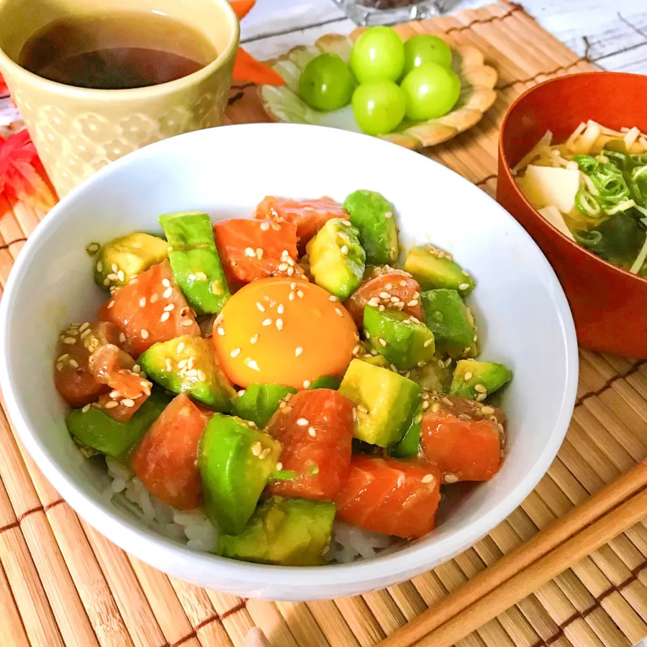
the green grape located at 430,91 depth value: 40.9 centimetres
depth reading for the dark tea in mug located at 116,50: 36.9 centimetres
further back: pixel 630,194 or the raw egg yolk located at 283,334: pixel 630,194
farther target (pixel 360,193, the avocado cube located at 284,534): pixel 360,193
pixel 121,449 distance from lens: 28.4 centimetres
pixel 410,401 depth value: 28.8 centimetres
